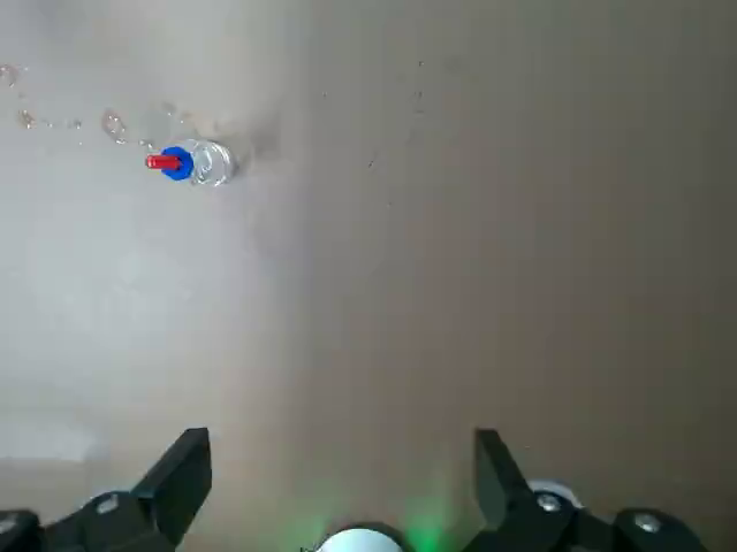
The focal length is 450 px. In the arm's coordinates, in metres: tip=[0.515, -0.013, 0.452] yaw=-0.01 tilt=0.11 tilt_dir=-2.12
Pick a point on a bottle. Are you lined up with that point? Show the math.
Bottle: at (203, 161)
Spot straight below the gripper: (383, 249)
Error right in the image ≈ -0.202 m
Error up in the image ≈ 0.113 m
Image right, in the arm's axes = (cos(yaw), sin(yaw)) = (cos(-0.01), sin(-0.01)) = (1.000, -0.010)
Image up, in the arm's axes = (-sin(yaw), cos(yaw)) = (0.010, 1.000)
Move = error right × image right + error up × image up = -0.202 × (1.000, -0.010) + 0.113 × (0.010, 1.000) = (-0.201, 0.115) m
New position = tip + move = (0.515, -0.013) + (-0.201, 0.115) = (0.314, 0.102) m
Distance to move = √((-0.201)² + 0.115²) = 0.232 m
Lined up (within 0.02 m)? 0.232 ≥ 0.02, so no
